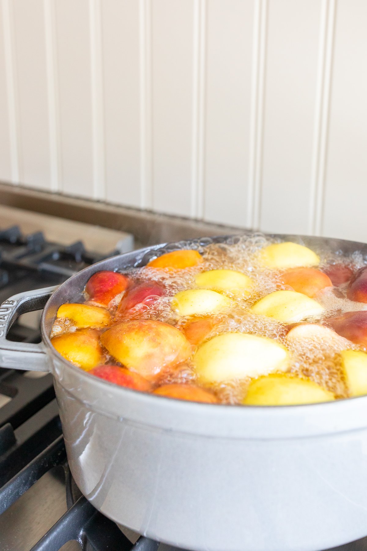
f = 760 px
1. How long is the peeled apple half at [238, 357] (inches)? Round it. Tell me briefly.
The longest side of the peeled apple half at [238, 357] is approximately 3 inches.
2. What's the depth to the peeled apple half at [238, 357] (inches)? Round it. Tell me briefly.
Along the camera's viewing axis, the peeled apple half at [238, 357] is 21 inches out.
